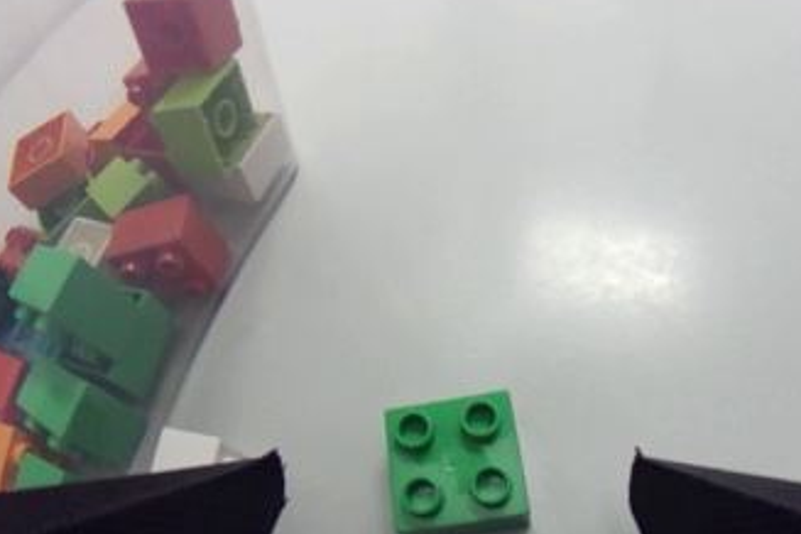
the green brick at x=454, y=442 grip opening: 1.2 in
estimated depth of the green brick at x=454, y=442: 5.1 in
